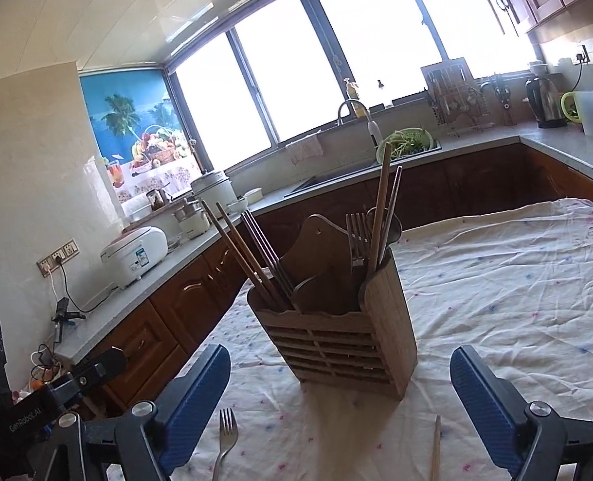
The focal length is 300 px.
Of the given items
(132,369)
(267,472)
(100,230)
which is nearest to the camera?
(267,472)

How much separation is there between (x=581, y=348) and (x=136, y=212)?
2.001 metres

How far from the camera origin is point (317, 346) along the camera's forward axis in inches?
11.35

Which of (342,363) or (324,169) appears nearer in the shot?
(342,363)

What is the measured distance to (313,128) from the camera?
6.645 feet

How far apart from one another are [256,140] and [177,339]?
1628 millimetres

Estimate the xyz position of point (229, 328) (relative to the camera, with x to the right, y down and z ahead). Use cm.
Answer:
(-13.8, 17.3, 57.5)

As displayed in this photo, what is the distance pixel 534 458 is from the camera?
1.47 inches

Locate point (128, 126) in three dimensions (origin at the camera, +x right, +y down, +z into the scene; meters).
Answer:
(-1.241, -0.840, 1.823)

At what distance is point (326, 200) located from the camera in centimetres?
139.4

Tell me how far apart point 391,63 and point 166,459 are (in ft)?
6.740

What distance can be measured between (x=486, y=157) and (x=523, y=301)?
3.181ft

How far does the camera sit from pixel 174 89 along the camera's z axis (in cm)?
224.2

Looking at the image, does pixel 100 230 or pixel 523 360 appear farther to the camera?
pixel 100 230

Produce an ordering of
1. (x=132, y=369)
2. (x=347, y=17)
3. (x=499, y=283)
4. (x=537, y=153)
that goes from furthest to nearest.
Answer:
(x=347, y=17) → (x=132, y=369) → (x=537, y=153) → (x=499, y=283)

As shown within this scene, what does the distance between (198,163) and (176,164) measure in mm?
256

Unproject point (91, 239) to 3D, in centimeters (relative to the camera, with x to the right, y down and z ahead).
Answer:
(-114.1, -3.2, 137.7)

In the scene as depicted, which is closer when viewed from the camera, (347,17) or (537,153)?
(537,153)

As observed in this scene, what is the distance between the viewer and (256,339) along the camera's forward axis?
49.1 centimetres

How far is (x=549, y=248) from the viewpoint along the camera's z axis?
13.34 inches

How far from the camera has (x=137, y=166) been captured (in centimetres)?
184.9

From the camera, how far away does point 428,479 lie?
16.5 centimetres

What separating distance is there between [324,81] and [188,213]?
1.239 m
